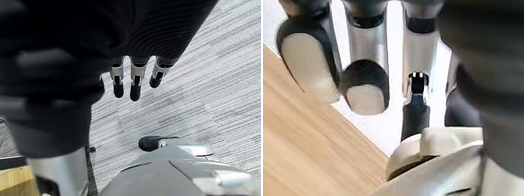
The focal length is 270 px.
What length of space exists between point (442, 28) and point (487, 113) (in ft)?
0.06

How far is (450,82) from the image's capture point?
10.8cm

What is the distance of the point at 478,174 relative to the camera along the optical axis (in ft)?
0.22

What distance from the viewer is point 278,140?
0.15m

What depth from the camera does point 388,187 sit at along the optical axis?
0.08 m

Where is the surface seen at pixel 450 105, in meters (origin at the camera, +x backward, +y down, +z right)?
(-0.104, 0.003, 0.022)

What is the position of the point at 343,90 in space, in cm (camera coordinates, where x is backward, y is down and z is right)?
(-10.1, -0.2, -1.8)

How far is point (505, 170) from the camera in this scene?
6.1 cm

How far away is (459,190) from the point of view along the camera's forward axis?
73mm

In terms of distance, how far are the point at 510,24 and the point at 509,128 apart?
0.02 meters

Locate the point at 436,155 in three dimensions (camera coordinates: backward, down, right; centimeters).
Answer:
(-8.0, 1.7, 1.3)

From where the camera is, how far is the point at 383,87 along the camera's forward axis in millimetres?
101

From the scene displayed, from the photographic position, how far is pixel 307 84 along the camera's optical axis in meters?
0.10

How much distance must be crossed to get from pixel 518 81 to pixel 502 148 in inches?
0.61

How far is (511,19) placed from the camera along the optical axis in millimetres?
50
